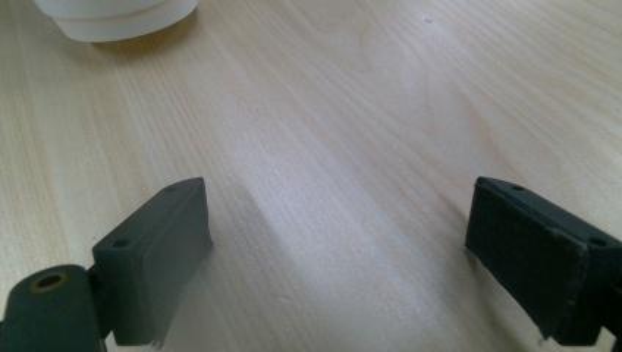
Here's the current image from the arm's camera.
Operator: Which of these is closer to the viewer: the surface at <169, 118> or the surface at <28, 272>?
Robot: the surface at <28, 272>
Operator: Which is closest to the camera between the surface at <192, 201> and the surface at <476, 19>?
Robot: the surface at <192, 201>
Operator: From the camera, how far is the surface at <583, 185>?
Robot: approximately 11.3 centimeters
